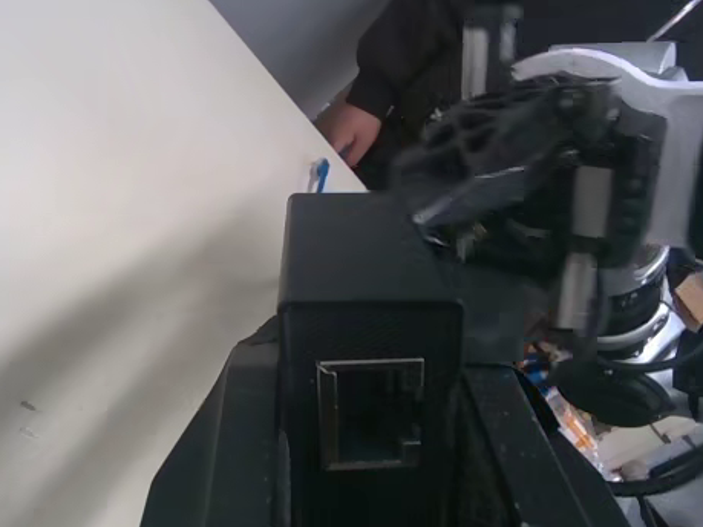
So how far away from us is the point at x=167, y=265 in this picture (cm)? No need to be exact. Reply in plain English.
The z-distance from the camera to the point at x=167, y=265 is 28 cm.
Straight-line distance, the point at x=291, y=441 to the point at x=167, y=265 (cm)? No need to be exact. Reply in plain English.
The point at x=291, y=441 and the point at x=167, y=265 sit about 22 cm from each other.
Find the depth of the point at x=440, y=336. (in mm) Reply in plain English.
The distance between the lens and the point at x=440, y=336 is 72 mm.
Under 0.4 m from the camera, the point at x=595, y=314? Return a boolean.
True
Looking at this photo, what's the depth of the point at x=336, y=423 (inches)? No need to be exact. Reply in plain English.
Looking through the camera, the point at x=336, y=423 is about 3 in away.
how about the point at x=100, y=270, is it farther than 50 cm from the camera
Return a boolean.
False
